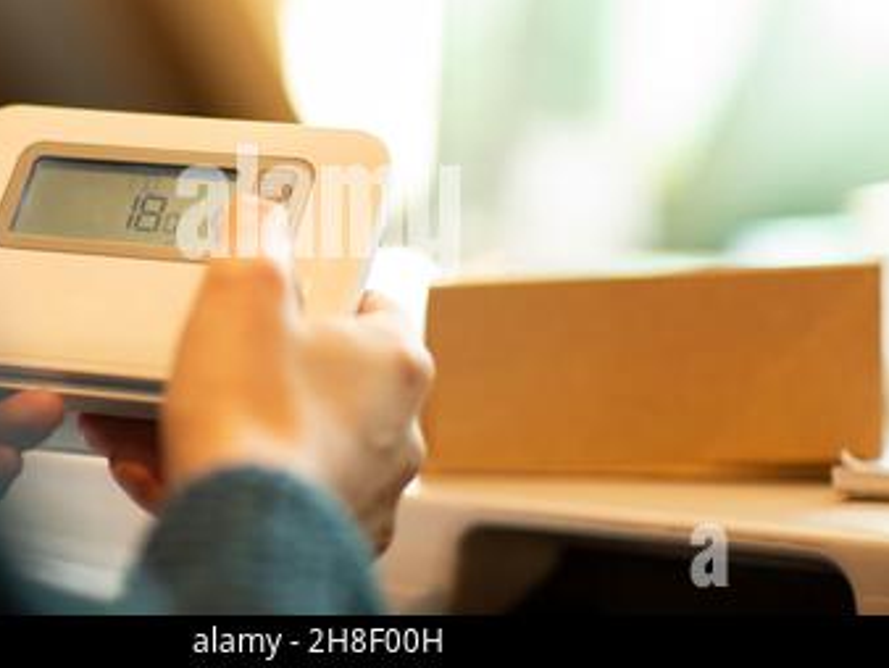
The distance between the lens and the cardboard box at x=658, y=374 is 98 centimetres.
